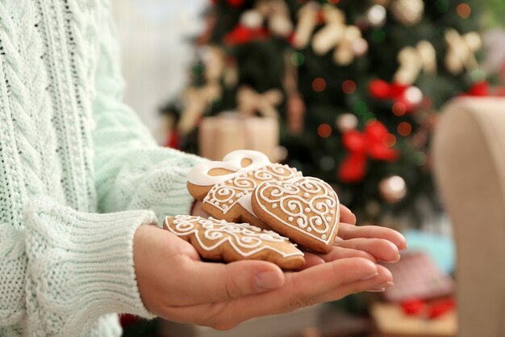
### Tell me the distance between the point at 98,227 and the wrapped gift box at pixel 238,135. I need it in metres. Reply in plain English.
The 3D distance between the point at 98,227 and the wrapped gift box at pixel 238,135 comes to 0.98 m.

### Find the depth of the point at 436,249. I need it in metres. Reply in plain English.
Looking through the camera, the point at 436,249 is about 2.23 m away.

### is the gingerbread cookie at pixel 234,241 closer than 0.42 m to the camera
Answer yes or no.
no

